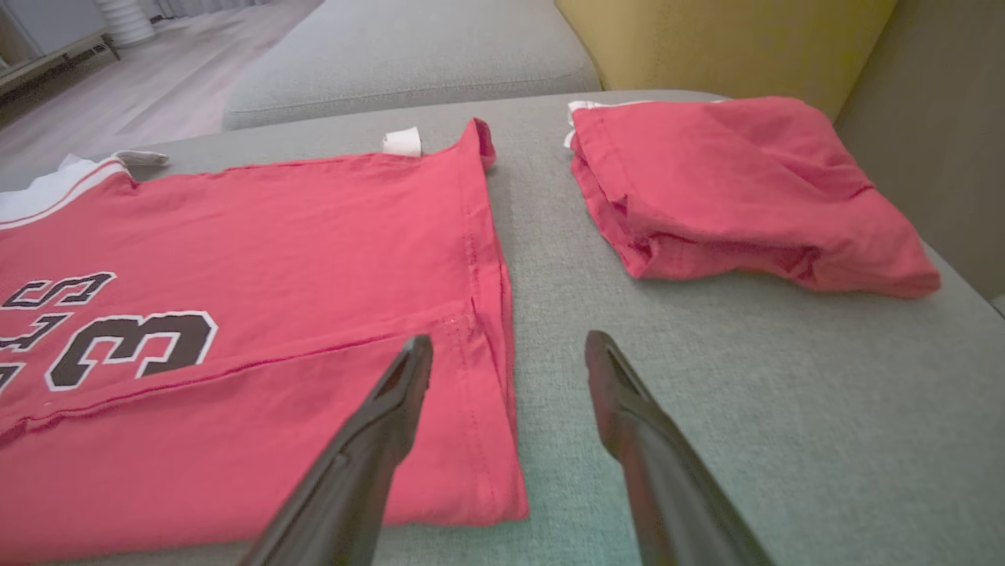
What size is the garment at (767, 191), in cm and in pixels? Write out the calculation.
Real size: about 17.0 cm
Edge pixels: (576, 177), (886, 200)
Size in pixels = sqrt((886 - 576)^2 + (200 - 177)^2) = 311 px
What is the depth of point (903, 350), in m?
0.169
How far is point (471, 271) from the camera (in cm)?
19.3
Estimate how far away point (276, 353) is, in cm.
16.2
